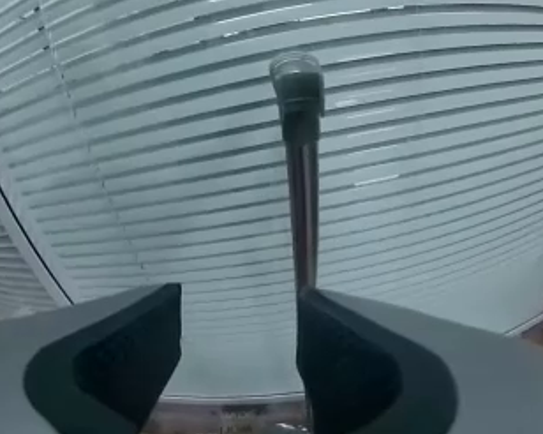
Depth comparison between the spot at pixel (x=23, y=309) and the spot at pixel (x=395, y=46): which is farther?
the spot at pixel (x=23, y=309)
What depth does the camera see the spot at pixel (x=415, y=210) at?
~320 mm
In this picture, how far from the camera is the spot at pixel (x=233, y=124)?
~248 mm
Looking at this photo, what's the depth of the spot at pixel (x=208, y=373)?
~520 mm
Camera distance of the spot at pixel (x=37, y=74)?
~195 mm
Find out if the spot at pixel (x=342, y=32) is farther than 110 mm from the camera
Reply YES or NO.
YES
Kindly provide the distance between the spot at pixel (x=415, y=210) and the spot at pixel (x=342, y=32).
~226 mm
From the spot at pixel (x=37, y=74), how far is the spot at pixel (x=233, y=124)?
~228 mm
